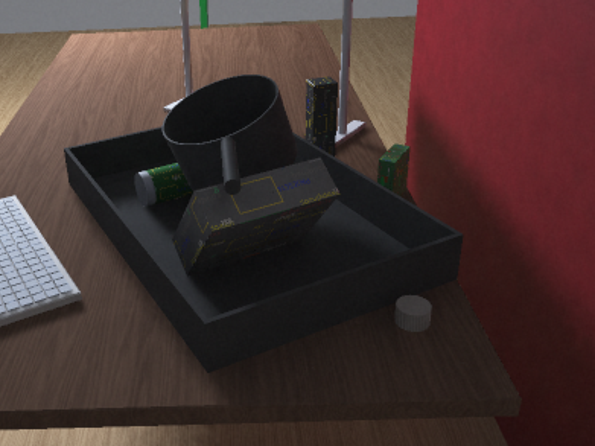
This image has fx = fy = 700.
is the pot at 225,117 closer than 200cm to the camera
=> Yes
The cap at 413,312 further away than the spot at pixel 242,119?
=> No
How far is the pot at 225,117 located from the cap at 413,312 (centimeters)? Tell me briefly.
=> About 50.5cm apart.
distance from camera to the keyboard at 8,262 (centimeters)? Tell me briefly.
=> Roughly 102.5cm from the viewpoint.
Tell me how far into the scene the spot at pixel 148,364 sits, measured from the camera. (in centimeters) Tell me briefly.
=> Roughly 86.8cm.
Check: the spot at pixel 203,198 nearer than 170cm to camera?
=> Yes
